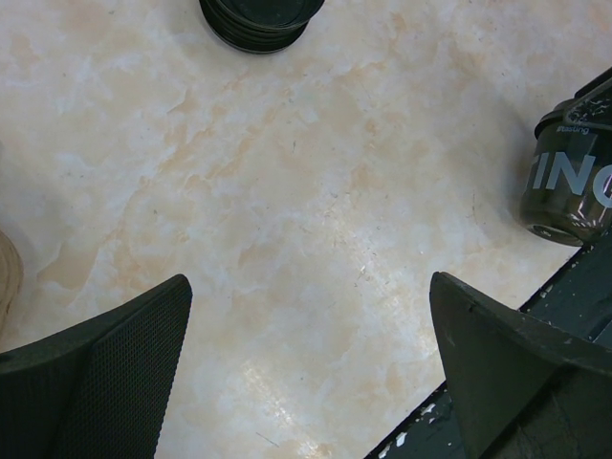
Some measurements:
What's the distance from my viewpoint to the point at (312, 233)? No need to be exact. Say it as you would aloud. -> Thirty-three centimetres.
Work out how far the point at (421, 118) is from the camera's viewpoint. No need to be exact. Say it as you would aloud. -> Thirty-seven centimetres.
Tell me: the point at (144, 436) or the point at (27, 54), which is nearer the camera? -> The point at (144, 436).
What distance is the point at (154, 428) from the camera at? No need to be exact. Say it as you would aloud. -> Twelve centimetres.
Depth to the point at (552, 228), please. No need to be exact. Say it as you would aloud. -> Thirty-three centimetres.
